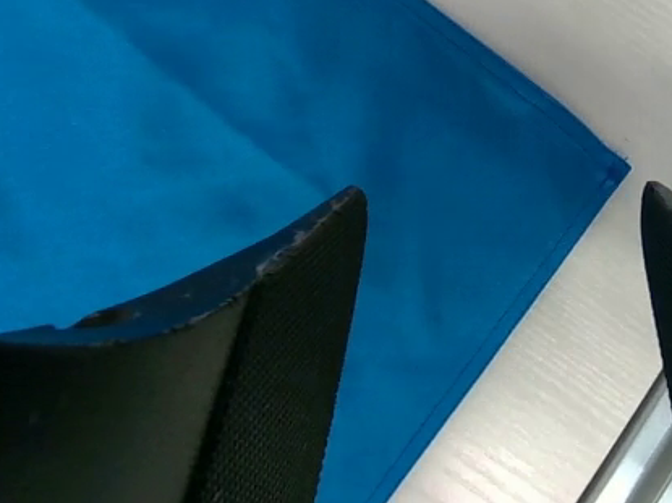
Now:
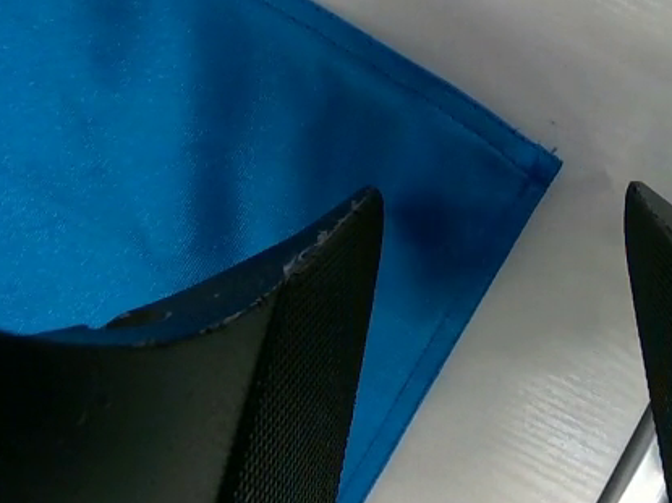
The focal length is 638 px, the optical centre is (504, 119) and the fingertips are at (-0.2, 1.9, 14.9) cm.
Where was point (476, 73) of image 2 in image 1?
[578, 97]
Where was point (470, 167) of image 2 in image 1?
[566, 164]
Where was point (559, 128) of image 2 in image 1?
[631, 143]
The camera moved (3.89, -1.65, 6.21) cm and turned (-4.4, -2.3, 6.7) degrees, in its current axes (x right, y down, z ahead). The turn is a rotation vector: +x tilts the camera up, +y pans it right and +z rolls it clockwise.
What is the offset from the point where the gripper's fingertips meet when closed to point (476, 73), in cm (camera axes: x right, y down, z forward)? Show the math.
Match in image 1: (578, 97)
Lens distortion: small
Corrected for the turn = (578, 97) rotated by (4.4, 2.3, -6.7) degrees = (599, 37)
Shift in x = 599 - 476 = 123 px
Pixels from centre = 599 - 504 = 95 px
Depth = (focal length * move right - pixels from centre * move ahead) / shift = (638 * 3.89 - 95 * 6.21) / 123 = (2481.82 - 589.95) / 123 = 1891.87 / 123 = 15.4 cm
Right of the camera = (x - centre x) * depth / focal length = (476 - 504) * 15.4 / 638 = -0.7 cm
Down from the camera = (y - centre y) * depth / focal length = (73 - 119) * 15.4 / 638 = -1.1 cm
Offset = (right, down, depth) - fingertips = (-0.7, -1.1, 15.4) - (-0.2, 1.9, 14.9) = (-0.5, -3.0, 0.5) cm
If I closed now, would that point be between the fingertips? no
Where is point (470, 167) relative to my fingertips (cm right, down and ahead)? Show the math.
Match in image 1: (566, 164)
Lens distortion: small
Corrected for the turn = (566, 164) rotated by (4.4, 2.3, -6.7) degrees = (594, 106)
Shift in x = 594 - 470 = 124 px
Pixels from centre = 594 - 504 = 90 px
Depth = (focal length * move right - pixels from centre * move ahead) / shift = (638 * 3.89 - 90 * 6.21) / 124 = (2481.82 - 558.9) / 124 = 1922.92 / 124 = 15.5 cm
Right of the camera = (x - centre x) * depth / focal length = (470 - 504) * 15.5 / 638 = -0.8 cm
Down from the camera = (y - centre y) * depth / focal length = (167 - 119) * 15.5 / 638 = 1.2 cm
Offset = (right, down, depth) - fingertips = (-0.8, 1.2, 15.5) - (-0.2, 1.9, 14.9) = (-0.6, -0.7, 0.6) cm
If I closed now, would that point be between the fingertips? maybe
